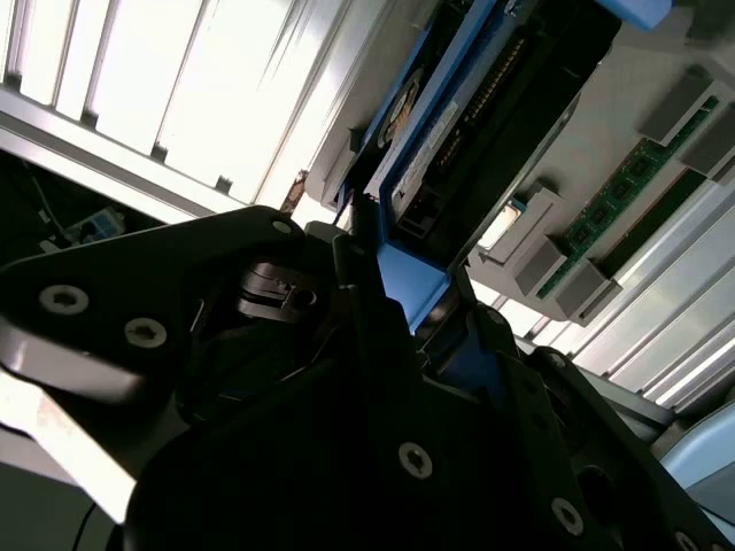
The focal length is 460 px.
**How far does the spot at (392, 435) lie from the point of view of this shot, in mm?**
67

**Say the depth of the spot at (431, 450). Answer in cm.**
6.7

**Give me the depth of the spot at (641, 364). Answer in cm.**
35.3

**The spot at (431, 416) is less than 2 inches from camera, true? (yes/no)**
no

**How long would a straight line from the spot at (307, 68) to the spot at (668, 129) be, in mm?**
191

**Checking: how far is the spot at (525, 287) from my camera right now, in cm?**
28.5

